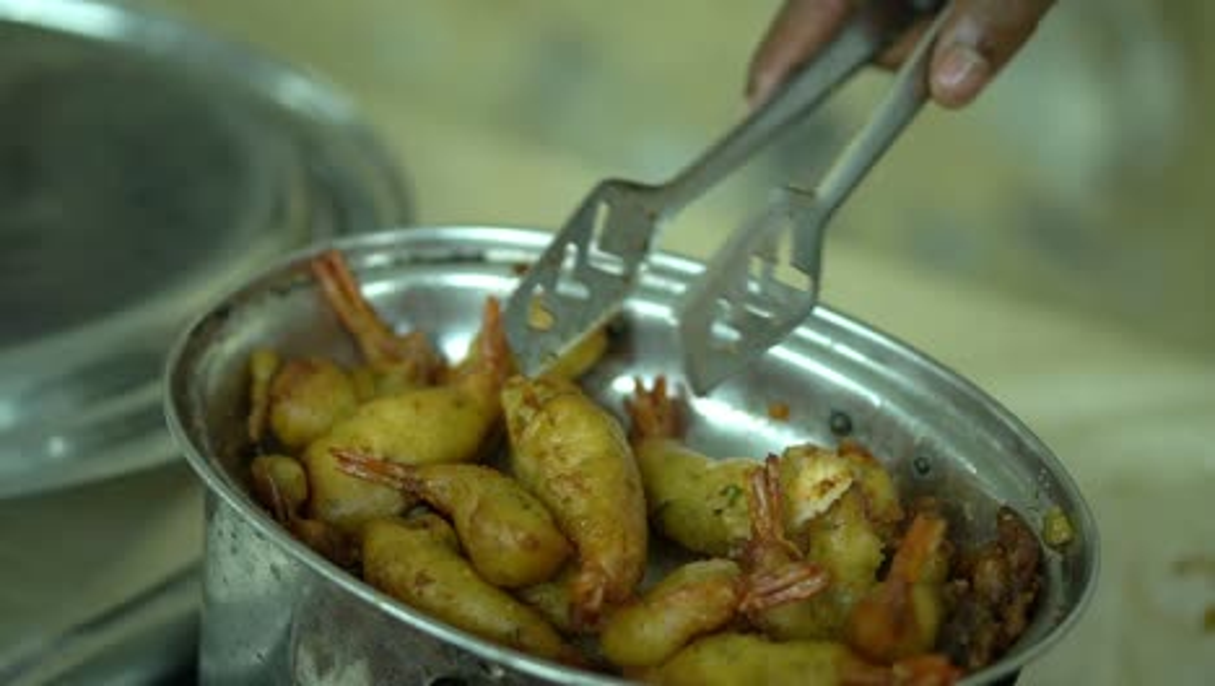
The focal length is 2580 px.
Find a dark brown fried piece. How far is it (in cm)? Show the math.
Position in the image: (993, 593)
Edges: (961, 666), (1021, 520)
Apparent span = √((1021 - 961)² + (666 - 520)²) = 158 px
True span ≈ 4.3 cm
Depth = focal length × true span / apparent span = 2580 × 4.3 / 158 = 70.2 cm
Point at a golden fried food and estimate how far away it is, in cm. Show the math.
Position in the image: (582, 487)
Edges: (541, 380), (624, 598)
Apparent span = √((624 - 541)² + (598 - 380)²) = 233 px
True span ≈ 6.7 cm
Depth = focal length × true span / apparent span = 2580 × 6.7 / 233 = 74.2 cm
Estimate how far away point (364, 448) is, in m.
0.761
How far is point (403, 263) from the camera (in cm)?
83.8
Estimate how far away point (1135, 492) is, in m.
0.962
